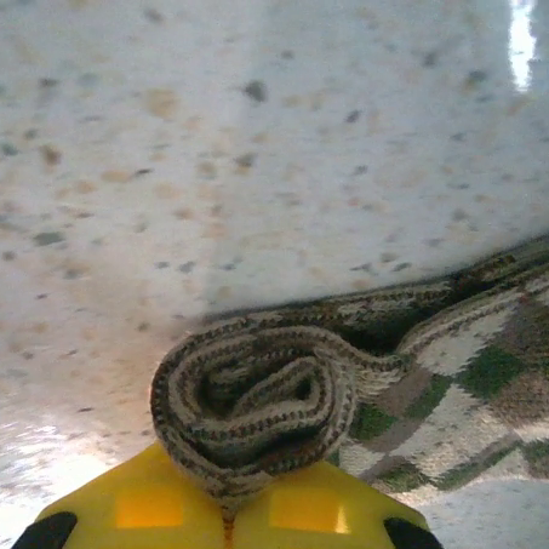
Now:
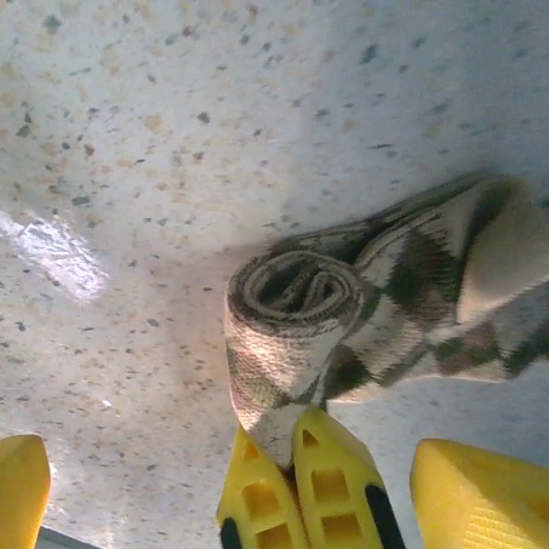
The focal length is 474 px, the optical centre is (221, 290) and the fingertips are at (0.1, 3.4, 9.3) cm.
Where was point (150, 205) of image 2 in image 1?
[162, 243]
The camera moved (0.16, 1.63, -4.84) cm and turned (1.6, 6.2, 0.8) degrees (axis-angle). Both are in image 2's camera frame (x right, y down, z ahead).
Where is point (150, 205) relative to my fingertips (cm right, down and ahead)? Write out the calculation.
Same point in image 1: (162, 243)
Lens distortion: small
With the camera's turn undone = (162, 243) rotated by (-1.6, -6.2, -0.8) degrees = (109, 257)
Parallax in y = 257 - 205 = 52 px
Pixels from centre = 257 - 290 = -33 px
Depth = (focal length * move down - pixels from centre * move ahead) / parallax = (474 * 1.63 - (-33) * (-4.84)) / 52 = (772.62 - 159.72) / 52 = 612.9 / 52 = 11.8 cm
Right of the camera = (x - centre x) * depth / focal length = (150 - 221) * 11.8 / 474 = -1.8 cm
Down from the camera = (y - centre y) * depth / focal length = (205 - 290) * 11.8 / 474 = -2.1 cm
Offset = (right, down, depth) - fingertips = (-1.8, -2.1, 11.8) - (0.1, 3.4, 9.3) = (-1.9, -5.5, 2.5) cm
Between the fingers? no
